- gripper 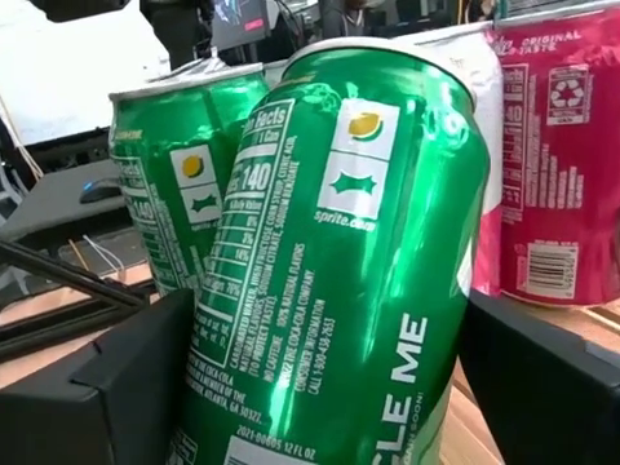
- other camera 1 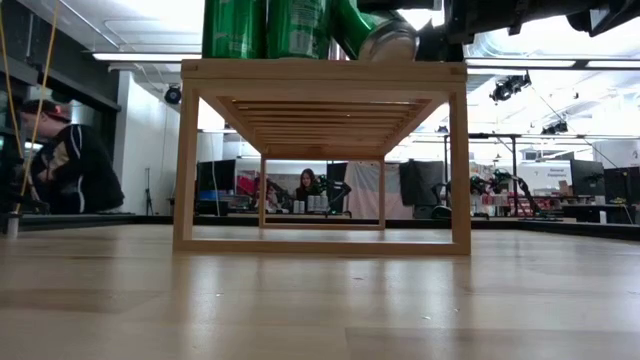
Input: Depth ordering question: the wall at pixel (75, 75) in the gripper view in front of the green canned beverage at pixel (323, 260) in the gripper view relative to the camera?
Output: No.
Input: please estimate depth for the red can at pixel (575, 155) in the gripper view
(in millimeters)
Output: Approx. 160 mm.
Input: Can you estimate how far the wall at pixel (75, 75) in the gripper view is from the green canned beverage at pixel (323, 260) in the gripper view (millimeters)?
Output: Approx. 3173 mm.
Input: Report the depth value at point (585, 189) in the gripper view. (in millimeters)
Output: Approx. 164 mm.
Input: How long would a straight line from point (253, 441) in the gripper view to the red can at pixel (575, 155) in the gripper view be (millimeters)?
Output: Approx. 154 mm.
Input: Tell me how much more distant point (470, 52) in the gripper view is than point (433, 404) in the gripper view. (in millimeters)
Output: Approx. 57 mm.
